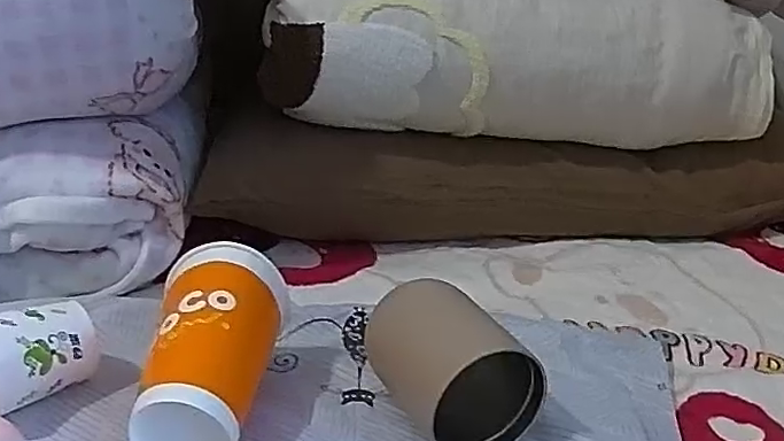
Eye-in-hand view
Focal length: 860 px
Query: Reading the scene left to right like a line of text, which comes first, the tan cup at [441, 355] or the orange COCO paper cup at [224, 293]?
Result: The orange COCO paper cup.
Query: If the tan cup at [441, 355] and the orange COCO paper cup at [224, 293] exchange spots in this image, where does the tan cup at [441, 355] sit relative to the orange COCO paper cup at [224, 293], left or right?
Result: Left.
